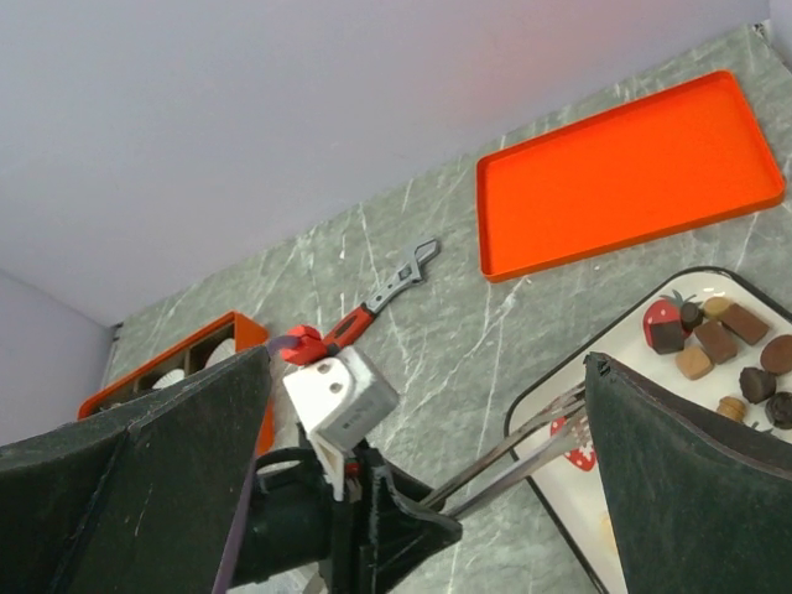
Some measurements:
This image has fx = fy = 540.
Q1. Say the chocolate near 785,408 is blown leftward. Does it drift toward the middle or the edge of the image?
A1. the middle

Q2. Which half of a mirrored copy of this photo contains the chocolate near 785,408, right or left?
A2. left

